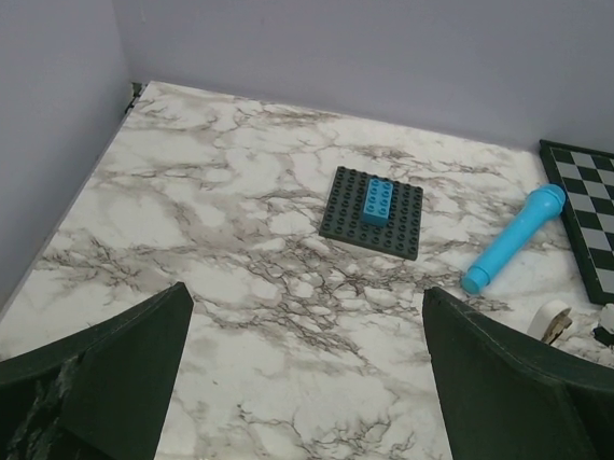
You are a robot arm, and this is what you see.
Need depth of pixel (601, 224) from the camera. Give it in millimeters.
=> 588 millimeters from the camera.
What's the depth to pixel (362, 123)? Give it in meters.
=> I'd estimate 0.700 meters.
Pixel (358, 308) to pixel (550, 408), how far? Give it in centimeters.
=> The distance is about 41.8 centimeters.
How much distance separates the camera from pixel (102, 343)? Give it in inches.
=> Depth: 3.7 inches.
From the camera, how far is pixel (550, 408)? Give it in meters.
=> Close to 0.065 meters.
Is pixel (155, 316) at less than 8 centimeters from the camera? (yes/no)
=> No
